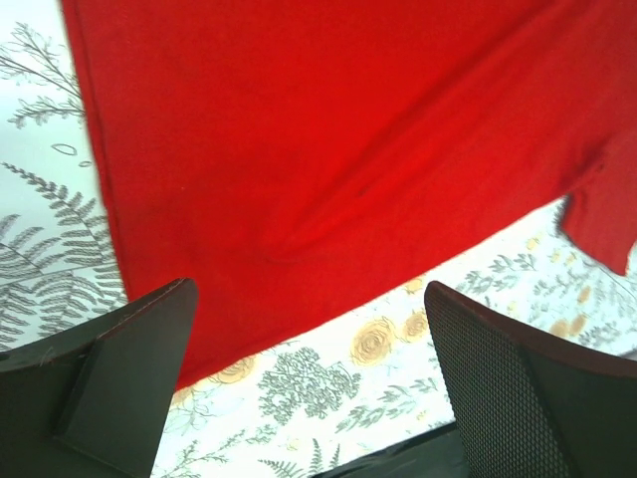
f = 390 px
Is the red cloth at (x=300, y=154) positioned less than 20 cm from the arm's fingertips? Answer: Yep.
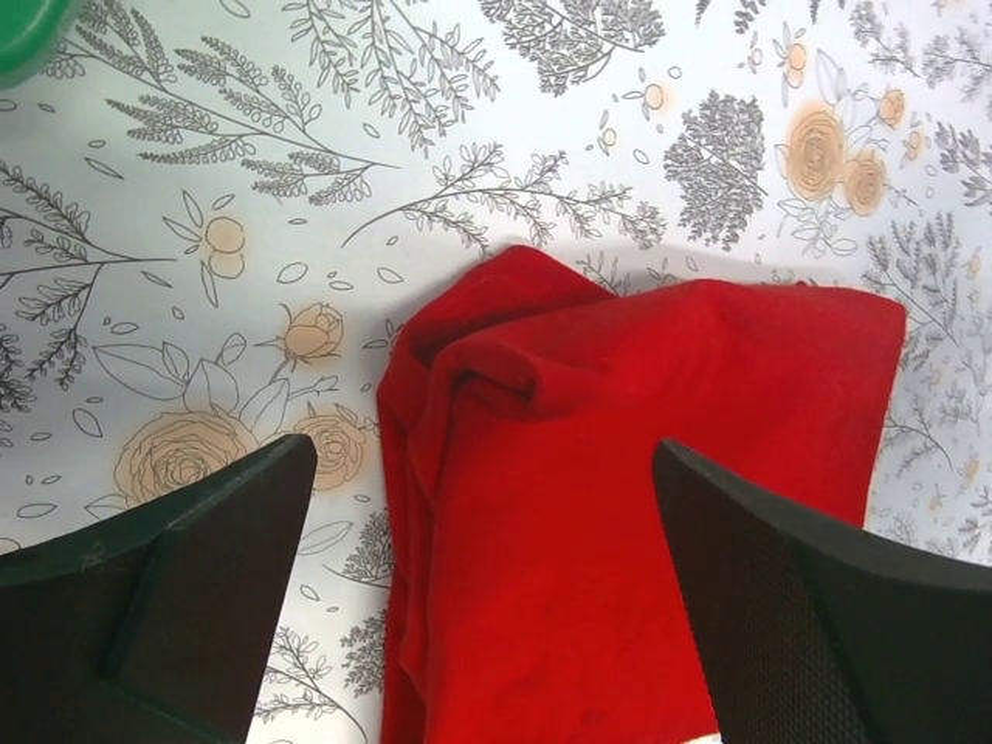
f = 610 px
Is the red cloth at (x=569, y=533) positioned less than 3.6 cm from the arm's fingertips? Answer: Nope.
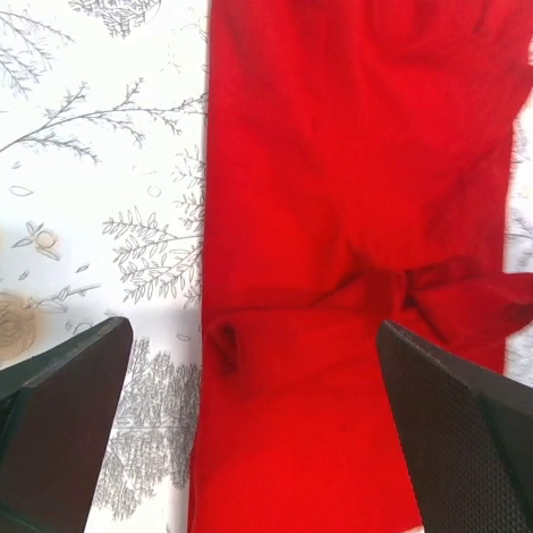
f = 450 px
Is the red cloth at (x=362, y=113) positioned less than 8.3 cm from the arm's fingertips? Answer: Nope.
